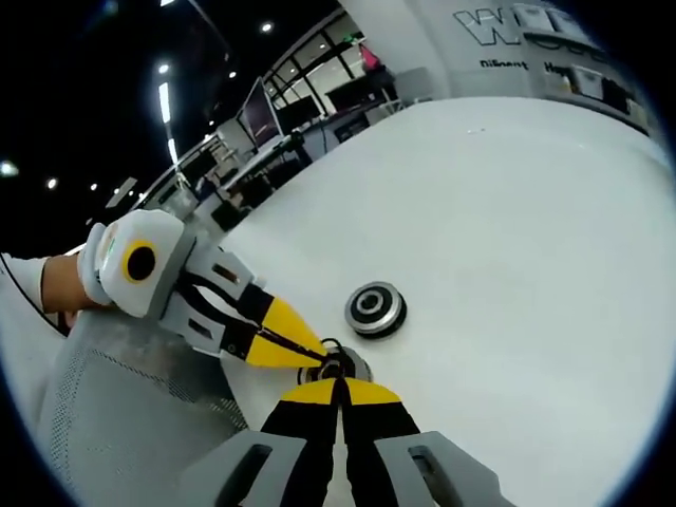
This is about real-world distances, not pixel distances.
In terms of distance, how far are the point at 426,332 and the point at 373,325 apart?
0.120 feet

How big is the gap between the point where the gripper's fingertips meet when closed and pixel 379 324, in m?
0.036

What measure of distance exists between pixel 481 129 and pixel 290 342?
0.512 metres

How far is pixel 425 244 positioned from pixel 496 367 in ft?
0.413

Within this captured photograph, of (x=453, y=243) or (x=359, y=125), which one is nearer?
(x=453, y=243)

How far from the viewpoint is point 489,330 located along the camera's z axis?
0.116m

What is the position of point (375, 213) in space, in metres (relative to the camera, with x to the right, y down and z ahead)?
(0.043, -0.068, 0.268)

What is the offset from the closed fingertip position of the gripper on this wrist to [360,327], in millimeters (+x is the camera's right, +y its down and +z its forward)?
(9, -22, 20)

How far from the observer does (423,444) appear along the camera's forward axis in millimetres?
47

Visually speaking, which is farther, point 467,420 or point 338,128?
point 338,128

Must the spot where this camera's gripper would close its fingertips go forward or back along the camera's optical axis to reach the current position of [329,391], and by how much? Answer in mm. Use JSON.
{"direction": "back", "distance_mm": 40}

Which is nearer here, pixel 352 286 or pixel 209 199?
pixel 352 286

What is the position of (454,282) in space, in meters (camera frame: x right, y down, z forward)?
(0.086, 0.010, 0.153)

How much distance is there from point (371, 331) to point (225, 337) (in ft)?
0.326

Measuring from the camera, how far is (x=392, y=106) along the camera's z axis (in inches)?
73.11

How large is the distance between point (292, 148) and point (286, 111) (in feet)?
6.618

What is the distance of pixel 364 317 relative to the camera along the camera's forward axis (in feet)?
0.485

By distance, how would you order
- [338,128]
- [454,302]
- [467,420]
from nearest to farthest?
[467,420] → [454,302] → [338,128]

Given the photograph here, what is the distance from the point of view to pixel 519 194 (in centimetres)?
17.5

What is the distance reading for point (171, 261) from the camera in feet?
0.394

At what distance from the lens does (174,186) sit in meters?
3.960

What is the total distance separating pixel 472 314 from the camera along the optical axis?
13.0 centimetres

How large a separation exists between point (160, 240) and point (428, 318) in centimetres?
19.1

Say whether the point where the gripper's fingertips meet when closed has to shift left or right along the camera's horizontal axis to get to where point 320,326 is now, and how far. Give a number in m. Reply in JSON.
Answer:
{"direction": "left", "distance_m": 0.021}

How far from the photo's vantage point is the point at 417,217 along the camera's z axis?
22.7cm

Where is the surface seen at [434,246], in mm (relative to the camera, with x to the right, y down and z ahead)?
(84, -20, 187)

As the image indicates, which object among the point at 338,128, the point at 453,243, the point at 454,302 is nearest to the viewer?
the point at 454,302
